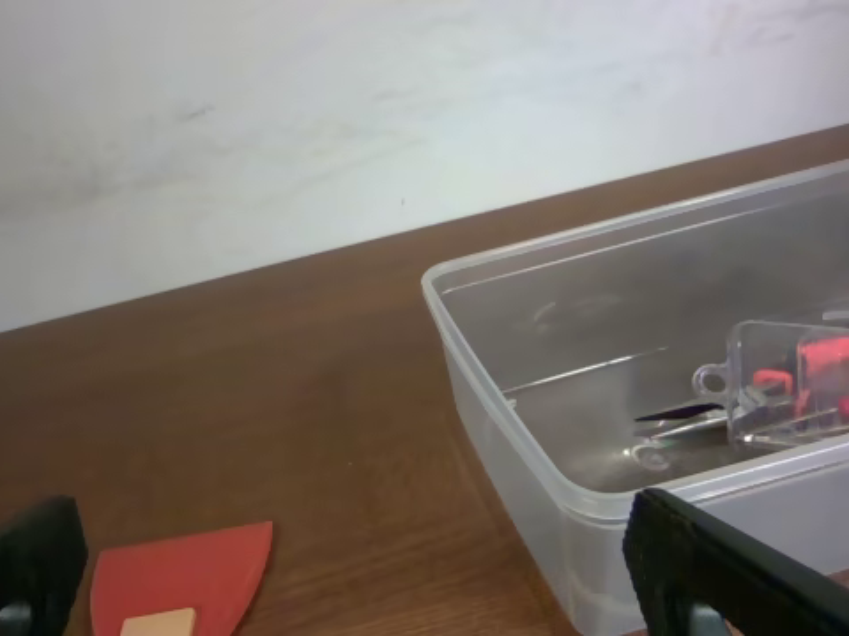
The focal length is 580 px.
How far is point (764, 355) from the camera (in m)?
0.36
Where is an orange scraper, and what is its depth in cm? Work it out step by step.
Position in the image: (193, 573)
Endpoints: (91, 605), (260, 576)
Span in pixels = √((260 - 91)² + (605 - 576)²) = 171 px
True span ≈ 8.3 cm
Distance = focal length × true span / span in pixels = 580 × 8.3 / 171 = 28.2 cm
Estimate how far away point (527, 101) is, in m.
0.60
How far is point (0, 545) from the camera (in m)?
0.07
